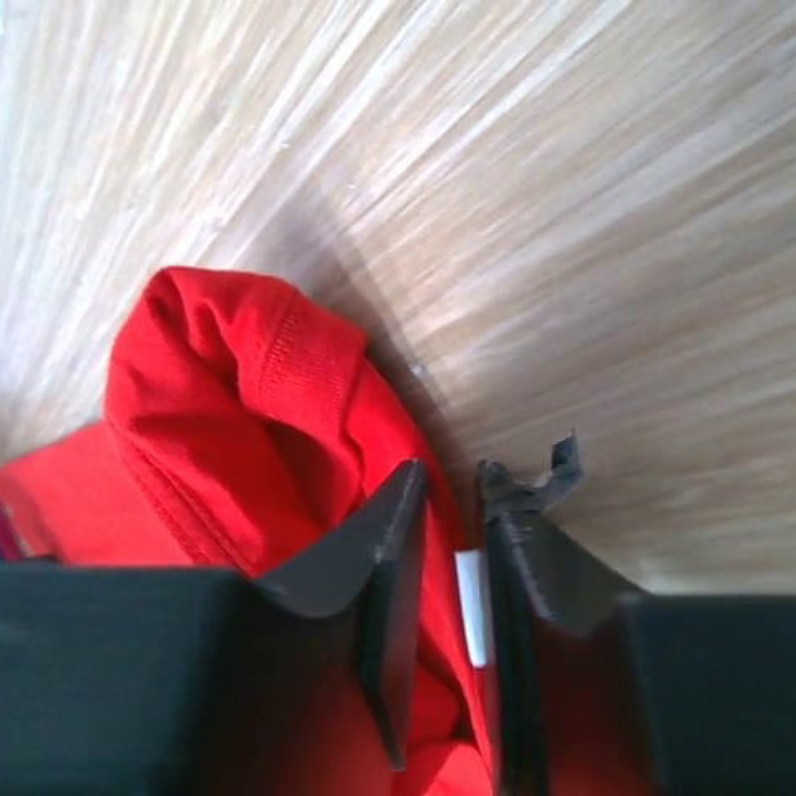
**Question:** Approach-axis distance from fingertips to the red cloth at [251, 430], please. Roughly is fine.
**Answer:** 2 cm.

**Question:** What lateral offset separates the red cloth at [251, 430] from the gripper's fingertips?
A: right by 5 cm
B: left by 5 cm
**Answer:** B

